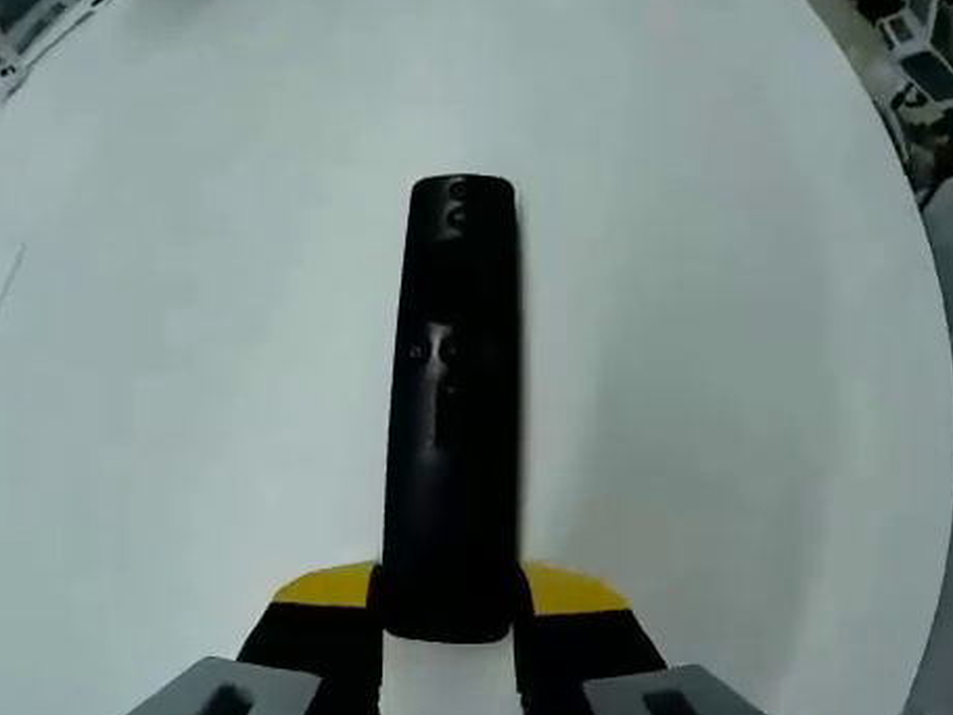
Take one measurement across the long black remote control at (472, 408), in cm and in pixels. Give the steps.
Real size ≈ 3.6 cm
Edges: (391, 408), (519, 408)
Apparent size = 519 - 391 = 128 px
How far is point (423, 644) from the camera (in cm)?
11.8
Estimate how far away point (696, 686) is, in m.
0.046
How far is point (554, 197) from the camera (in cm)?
16.6
